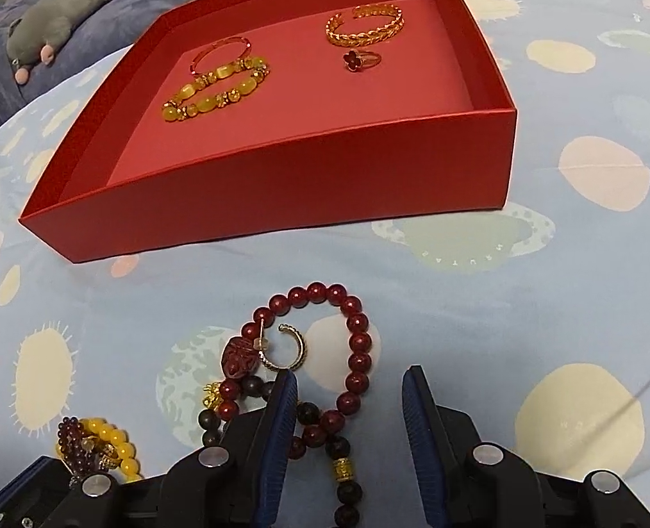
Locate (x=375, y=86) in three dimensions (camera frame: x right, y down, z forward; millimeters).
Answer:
(28, -103, 212)

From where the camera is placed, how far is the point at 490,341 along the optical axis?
0.125 meters

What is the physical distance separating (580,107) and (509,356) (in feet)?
0.477

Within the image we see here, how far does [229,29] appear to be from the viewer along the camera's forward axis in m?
0.307

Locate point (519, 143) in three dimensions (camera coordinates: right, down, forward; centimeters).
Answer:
(9.0, -5.8, 16.5)

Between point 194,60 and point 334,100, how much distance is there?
0.168 meters

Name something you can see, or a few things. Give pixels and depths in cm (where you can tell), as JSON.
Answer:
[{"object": "clover ring", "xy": [361, 59]}, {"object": "red box", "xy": [283, 198], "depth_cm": 15.3}, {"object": "dark bead bracelet", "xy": [348, 493]}, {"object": "yellow bead bracelet", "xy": [214, 99]}, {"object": "gold cuff", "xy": [363, 23], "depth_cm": 26.3}, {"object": "red bead bracelet", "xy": [358, 339]}]

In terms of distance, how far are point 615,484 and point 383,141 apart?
0.382ft

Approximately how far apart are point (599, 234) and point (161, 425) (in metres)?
0.192

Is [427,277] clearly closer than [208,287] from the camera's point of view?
Yes

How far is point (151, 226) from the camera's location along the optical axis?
0.566 feet

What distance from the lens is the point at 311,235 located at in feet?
0.547

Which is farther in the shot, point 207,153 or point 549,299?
point 207,153

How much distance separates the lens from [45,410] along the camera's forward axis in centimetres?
16.2

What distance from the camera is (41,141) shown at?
35.0 centimetres

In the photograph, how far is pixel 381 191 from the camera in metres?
0.146

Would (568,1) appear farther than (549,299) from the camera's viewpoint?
Yes

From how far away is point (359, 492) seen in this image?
0.356 feet
